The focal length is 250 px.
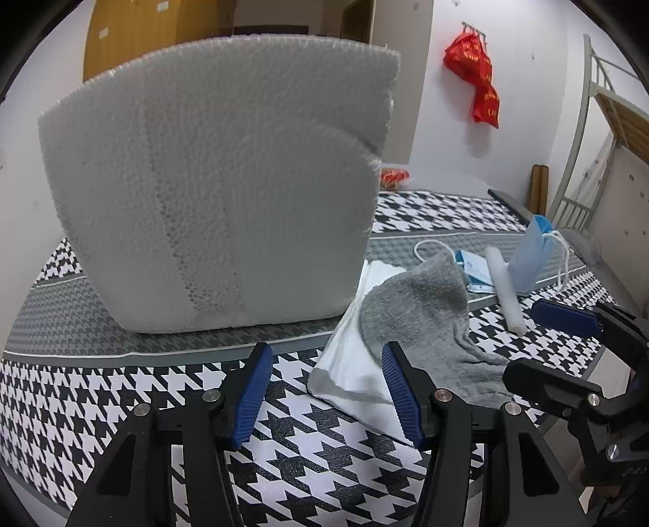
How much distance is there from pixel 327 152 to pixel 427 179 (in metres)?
0.432

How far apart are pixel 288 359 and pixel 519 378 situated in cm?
12.9

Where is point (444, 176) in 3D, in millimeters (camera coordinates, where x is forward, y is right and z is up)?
(490, 271, 242)

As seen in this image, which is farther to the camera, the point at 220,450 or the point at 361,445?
the point at 361,445

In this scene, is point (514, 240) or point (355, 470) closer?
point (355, 470)

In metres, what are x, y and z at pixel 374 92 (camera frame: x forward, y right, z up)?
(0.078, 0.019, 0.077)

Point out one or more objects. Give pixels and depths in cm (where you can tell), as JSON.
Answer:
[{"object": "white folded cloth", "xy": [353, 365], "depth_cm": 13.7}, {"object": "grey sock", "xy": [422, 308], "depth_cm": 15.6}, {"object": "large foam block", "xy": [219, 183], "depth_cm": 9.1}, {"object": "worktop", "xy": [122, 405]}]

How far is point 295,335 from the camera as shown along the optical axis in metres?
0.161

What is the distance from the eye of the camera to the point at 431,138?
3.852 ft

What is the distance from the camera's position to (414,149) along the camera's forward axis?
1.209 metres

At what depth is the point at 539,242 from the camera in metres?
0.161

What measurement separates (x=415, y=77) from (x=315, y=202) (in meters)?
1.494

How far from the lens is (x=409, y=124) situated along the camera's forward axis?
46.04 inches

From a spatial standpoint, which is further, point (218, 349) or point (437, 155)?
point (437, 155)

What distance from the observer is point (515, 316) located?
173 mm

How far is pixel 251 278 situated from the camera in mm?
130

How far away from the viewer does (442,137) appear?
46.24 inches

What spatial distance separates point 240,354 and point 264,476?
7.7cm
